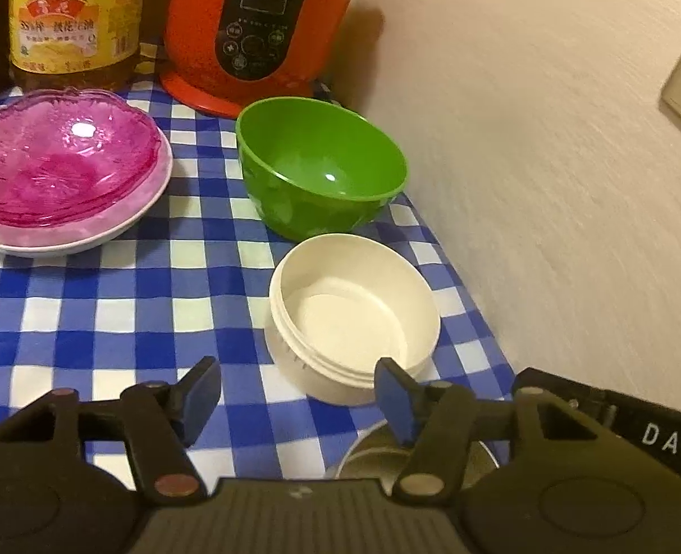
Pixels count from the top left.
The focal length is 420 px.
**Of the two, the blue-checked tablecloth at (31, 313) and the red cooker at (255, 15), which one is farther back?**
The red cooker.

**At what distance from the camera does the white plate at (115, 231) appear? [millimeters] Roughly is fine.**
~257 mm.

**Tell which is farther away: the oil bottle at (73, 4) or the spot at pixel (247, 454).**
The oil bottle at (73, 4).

**Camera distance of the spot at pixel (589, 301)? [millimeters] Roughly is fine.**
~285 mm.

**Along the viewing direction, how far away is the spot at pixel (290, 57)? [millimeters] Roughly is fine.**
~404 mm.

**Given the spot at pixel (491, 116) and the spot at pixel (585, 349), return the one farther from the camera.**
The spot at pixel (491, 116).

